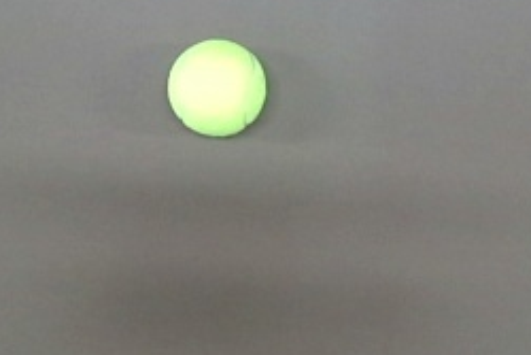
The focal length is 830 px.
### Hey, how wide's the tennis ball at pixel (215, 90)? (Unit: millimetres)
Somewhere near 68 millimetres.

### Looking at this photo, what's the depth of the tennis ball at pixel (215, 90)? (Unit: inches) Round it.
21 inches.

